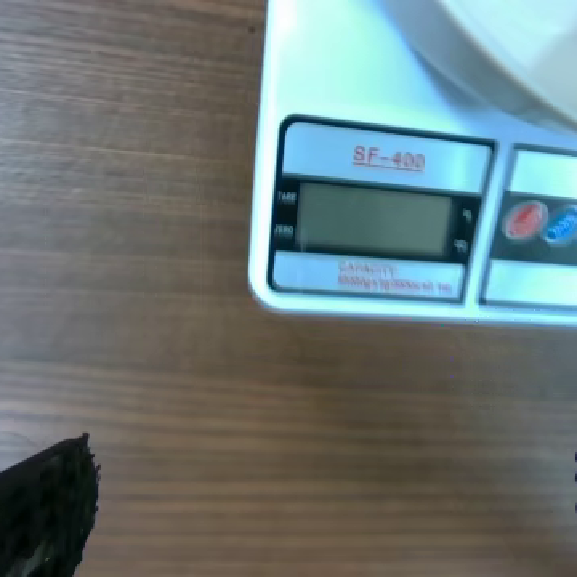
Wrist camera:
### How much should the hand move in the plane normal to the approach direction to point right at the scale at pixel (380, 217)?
1.1 centimeters right and 2.0 centimeters up

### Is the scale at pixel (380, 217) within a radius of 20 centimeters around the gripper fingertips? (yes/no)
yes

